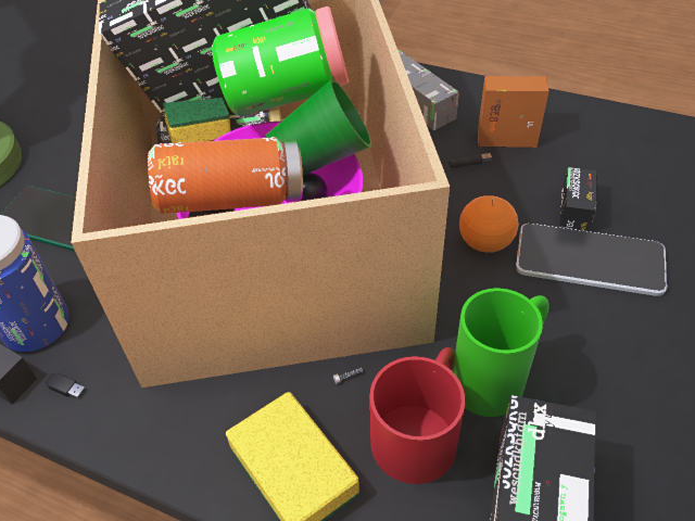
Find which of the jar located at x=225, y=174 and the USB stick located at x=64, y=385 lies farther from the camera. Probably the USB stick.
For this image, is the mug located at x=416, y=411 less than 200 cm away from the camera? Return a boolean. True
Depth of the surface at x=432, y=258 from the viewer? The surface at x=432, y=258 sits about 64.2 cm away.
Tell me how far it is between the USB stick located at x=64, y=385 and the mug located at x=416, y=411. Roughly 35.1 cm.
Depth to the surface at x=95, y=41, please. Its depth is about 73.4 cm.
Need depth of the surface at x=399, y=335 from the camera. 72.5 cm.
